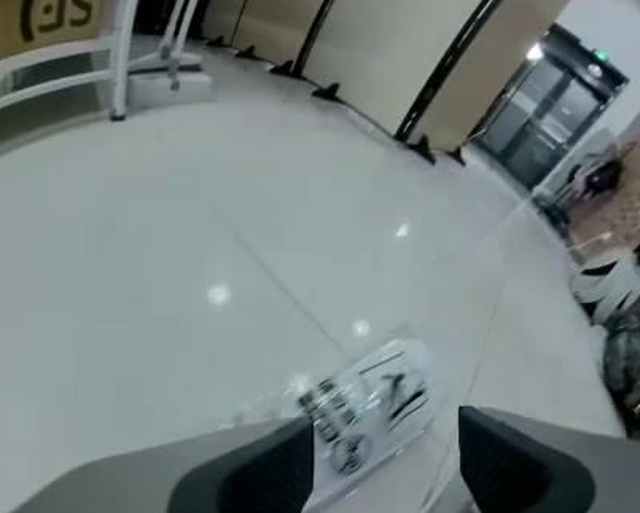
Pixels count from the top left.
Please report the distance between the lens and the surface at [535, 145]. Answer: about 3272 millimeters
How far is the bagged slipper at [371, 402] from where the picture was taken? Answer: about 198 millimeters
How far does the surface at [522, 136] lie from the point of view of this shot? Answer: about 3397 millimeters
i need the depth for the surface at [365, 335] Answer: about 292 millimeters
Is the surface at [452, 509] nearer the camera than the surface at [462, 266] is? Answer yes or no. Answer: yes
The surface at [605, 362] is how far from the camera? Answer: about 416 millimeters
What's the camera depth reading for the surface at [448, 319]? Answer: about 363 millimeters
